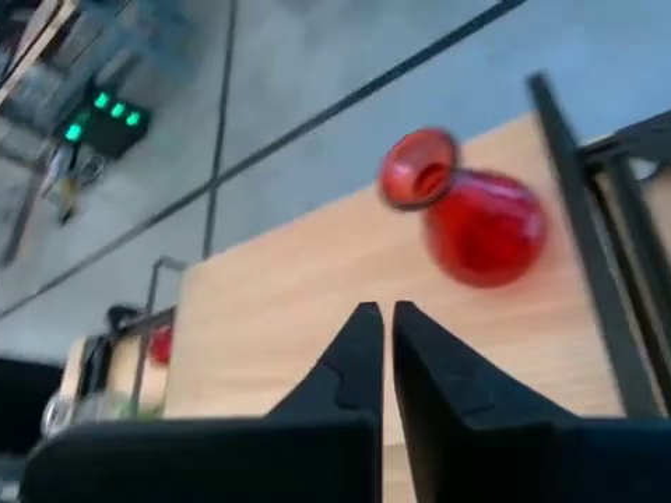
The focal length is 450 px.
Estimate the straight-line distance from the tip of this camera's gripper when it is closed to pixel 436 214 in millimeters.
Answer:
143

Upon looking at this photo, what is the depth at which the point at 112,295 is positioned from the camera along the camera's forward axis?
8.848 feet

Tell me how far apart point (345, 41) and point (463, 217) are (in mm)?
2066

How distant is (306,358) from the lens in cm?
34.2

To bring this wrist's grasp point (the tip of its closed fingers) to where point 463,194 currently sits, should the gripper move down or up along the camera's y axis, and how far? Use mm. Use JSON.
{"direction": "up", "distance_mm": 47}

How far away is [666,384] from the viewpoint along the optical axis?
0.212 m

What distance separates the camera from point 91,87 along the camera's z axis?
3.065 metres

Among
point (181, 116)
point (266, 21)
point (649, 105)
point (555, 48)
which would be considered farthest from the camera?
point (181, 116)

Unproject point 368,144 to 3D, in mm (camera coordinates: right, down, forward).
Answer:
(127, -415, 1762)

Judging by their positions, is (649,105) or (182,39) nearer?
(649,105)

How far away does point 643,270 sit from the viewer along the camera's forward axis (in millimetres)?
231

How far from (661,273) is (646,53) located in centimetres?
131.8

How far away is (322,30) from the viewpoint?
7.291 feet

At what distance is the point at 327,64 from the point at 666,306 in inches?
82.23

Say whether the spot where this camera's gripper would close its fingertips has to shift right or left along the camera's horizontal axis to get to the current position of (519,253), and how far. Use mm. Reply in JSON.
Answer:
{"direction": "right", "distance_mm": 90}

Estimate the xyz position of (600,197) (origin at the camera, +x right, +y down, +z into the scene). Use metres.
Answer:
(0.152, -0.031, 0.259)

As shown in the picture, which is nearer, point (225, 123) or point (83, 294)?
point (225, 123)

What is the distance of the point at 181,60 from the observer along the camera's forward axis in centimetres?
320.3

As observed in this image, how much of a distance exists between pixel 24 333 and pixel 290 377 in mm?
3857

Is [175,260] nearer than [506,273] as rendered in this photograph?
No

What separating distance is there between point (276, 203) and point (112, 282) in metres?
1.385

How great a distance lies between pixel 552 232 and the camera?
0.850 feet

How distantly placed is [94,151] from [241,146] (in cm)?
171.3

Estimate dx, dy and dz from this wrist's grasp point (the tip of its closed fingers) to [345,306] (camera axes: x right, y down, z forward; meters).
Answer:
(-0.003, 0.023, 0.226)

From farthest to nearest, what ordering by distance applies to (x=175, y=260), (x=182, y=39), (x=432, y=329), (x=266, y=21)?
1. (x=182, y=39)
2. (x=266, y=21)
3. (x=175, y=260)
4. (x=432, y=329)

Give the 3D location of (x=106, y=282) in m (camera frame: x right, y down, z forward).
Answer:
(-1.410, 0.194, 2.792)

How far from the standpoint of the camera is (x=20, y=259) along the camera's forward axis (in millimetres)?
3998
